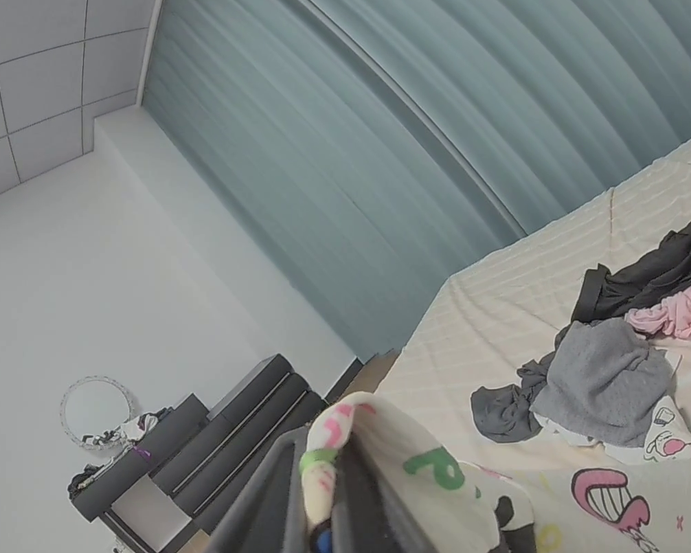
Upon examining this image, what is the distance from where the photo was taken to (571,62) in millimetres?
1069

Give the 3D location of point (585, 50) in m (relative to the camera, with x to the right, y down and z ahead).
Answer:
(0.897, -0.790, 1.016)

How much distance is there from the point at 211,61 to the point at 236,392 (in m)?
2.212

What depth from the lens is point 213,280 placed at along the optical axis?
8.141ft

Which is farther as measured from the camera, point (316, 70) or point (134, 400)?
point (134, 400)

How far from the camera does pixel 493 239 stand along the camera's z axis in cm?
166.4

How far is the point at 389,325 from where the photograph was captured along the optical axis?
7.965 feet

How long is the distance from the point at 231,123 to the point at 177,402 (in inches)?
78.41

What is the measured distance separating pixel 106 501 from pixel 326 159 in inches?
90.79

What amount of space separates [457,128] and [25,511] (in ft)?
10.805

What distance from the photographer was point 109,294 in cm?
230.8

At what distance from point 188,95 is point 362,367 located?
2.460 metres

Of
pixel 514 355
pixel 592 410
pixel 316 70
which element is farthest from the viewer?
pixel 316 70

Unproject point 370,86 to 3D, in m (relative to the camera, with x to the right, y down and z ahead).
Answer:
(0.133, -0.892, 1.546)

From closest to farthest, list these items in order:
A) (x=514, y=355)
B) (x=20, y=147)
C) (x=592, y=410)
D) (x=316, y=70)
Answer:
(x=592, y=410)
(x=514, y=355)
(x=316, y=70)
(x=20, y=147)

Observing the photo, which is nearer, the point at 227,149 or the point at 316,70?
the point at 316,70

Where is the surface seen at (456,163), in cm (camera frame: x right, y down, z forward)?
(51.5, -50.6, 155.6)

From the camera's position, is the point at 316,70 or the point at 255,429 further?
the point at 255,429

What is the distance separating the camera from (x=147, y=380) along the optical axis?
7.388ft

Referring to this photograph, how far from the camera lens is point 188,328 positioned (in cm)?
256.3

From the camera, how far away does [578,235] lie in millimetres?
976

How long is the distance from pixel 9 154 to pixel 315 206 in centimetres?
232.3

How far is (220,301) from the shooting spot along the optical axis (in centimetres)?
259.6
